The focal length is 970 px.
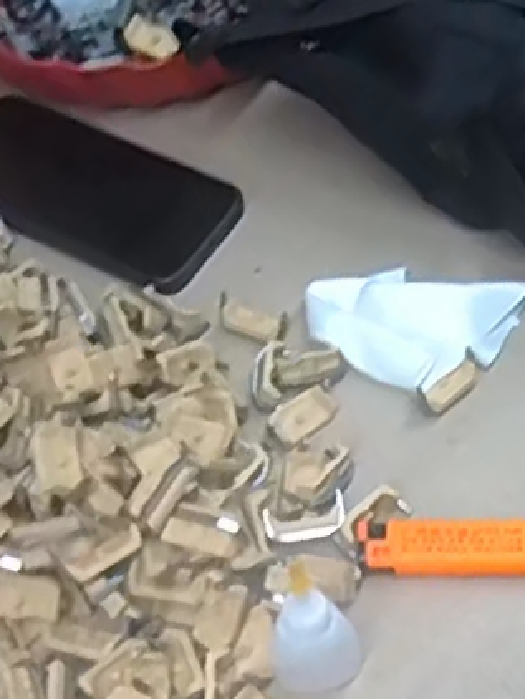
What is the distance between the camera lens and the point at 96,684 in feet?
1.229

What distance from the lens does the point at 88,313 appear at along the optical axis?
488 millimetres

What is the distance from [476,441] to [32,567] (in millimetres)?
205

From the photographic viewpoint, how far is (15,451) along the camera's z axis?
418 mm

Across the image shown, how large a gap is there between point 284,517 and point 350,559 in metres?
0.036

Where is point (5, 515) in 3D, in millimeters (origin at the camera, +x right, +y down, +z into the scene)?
(-106, 70, 414)

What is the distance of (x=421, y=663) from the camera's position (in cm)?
38.4

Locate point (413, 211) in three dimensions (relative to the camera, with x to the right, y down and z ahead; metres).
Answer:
(0.085, -0.075, 0.552)

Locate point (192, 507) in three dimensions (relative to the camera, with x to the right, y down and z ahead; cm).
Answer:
(-2.8, 6.5, 39.7)

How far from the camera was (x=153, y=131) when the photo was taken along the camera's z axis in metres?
0.591

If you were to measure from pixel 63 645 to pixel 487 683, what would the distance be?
0.175 m

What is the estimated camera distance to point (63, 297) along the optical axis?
49.4 cm

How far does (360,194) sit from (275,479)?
0.662 ft

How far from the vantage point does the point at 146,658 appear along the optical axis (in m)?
0.384

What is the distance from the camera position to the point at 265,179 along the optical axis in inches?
23.00

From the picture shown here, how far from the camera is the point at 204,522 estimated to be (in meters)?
0.393
